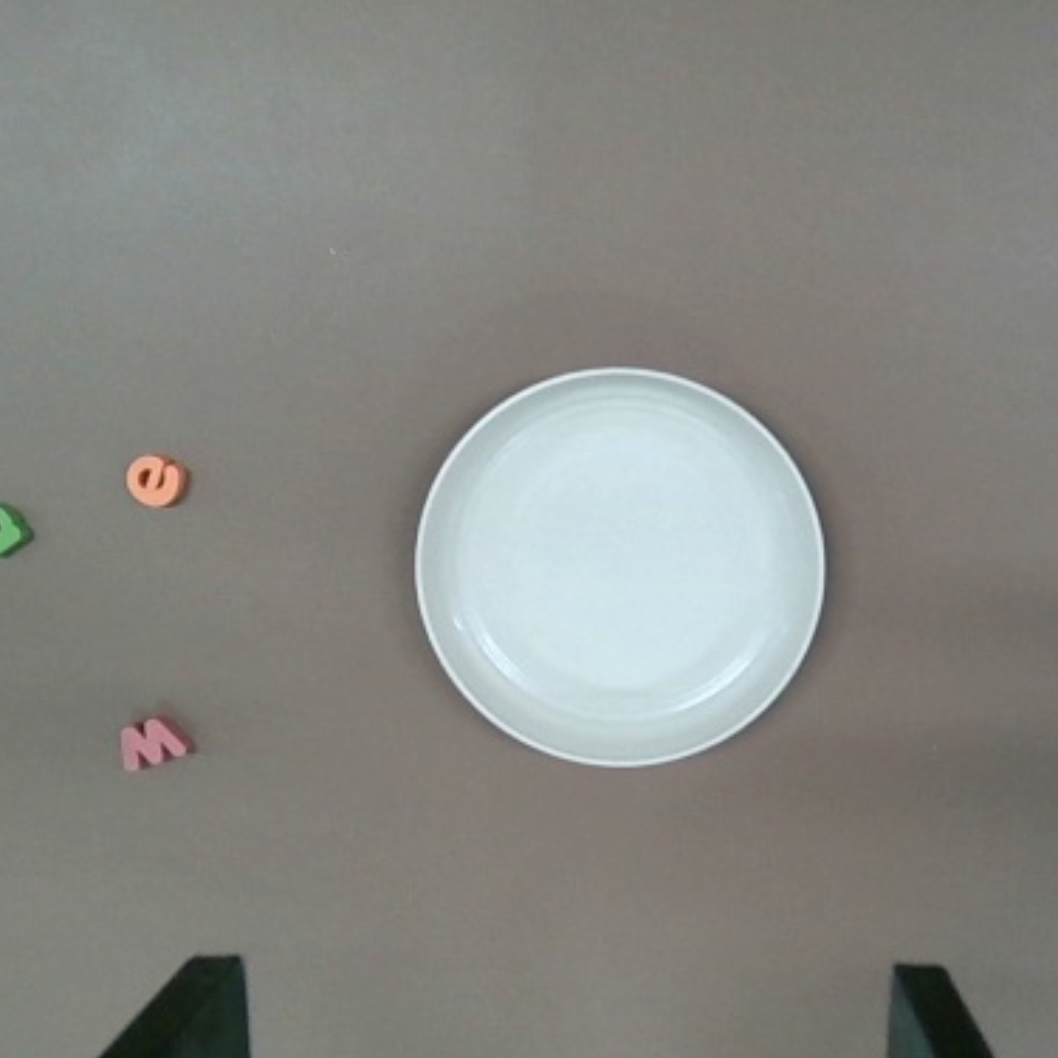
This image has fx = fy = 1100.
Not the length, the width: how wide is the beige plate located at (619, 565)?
I'd say 200 mm.
